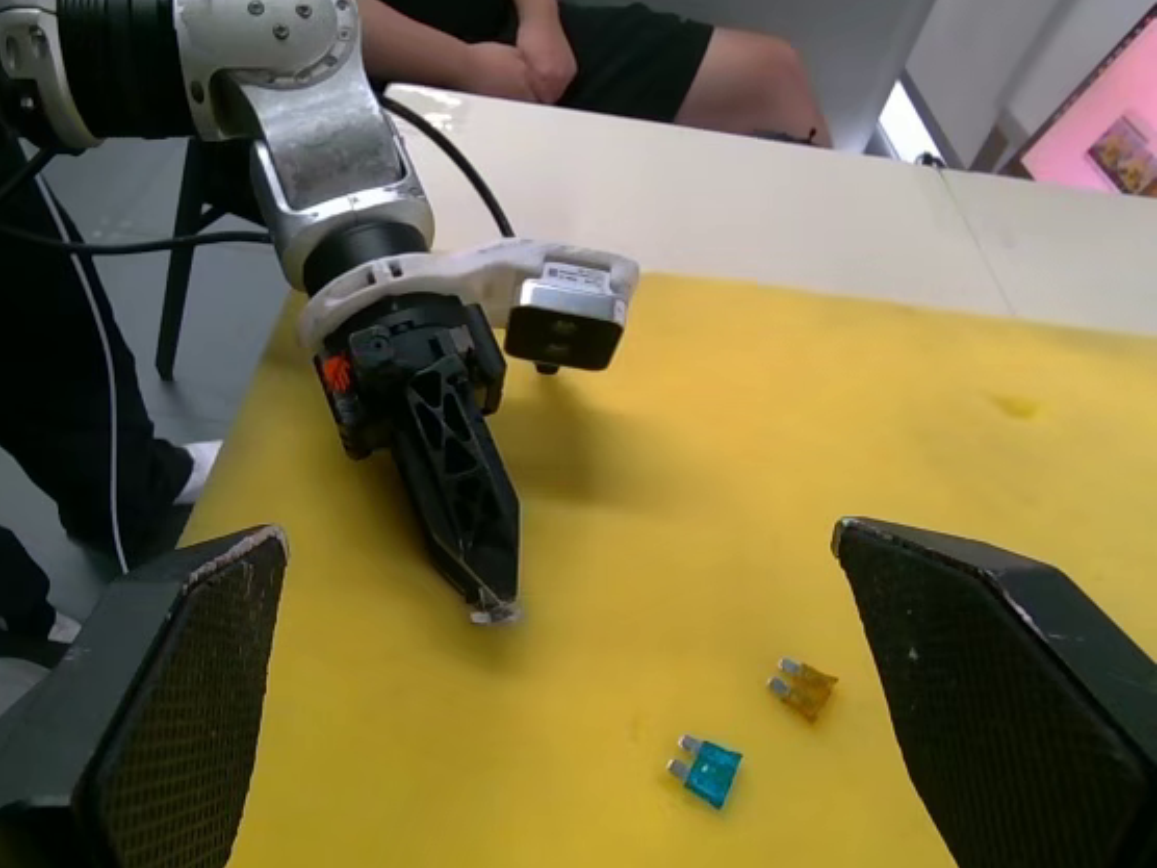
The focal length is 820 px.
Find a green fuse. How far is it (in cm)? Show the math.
Location: (710, 771)
Opposite edges: (676, 760), (730, 782)
Apparent size = sqrt((730 - 676)^2 + (782 - 760)^2) = 58 px
Actual size ≈ 1.7 cm
Depth = focal length * actual size / apparent size = 820 * 1.7 / 58 = 24.0 cm
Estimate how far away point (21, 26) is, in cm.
27.0
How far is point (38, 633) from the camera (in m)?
0.970
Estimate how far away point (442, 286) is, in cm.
27.5
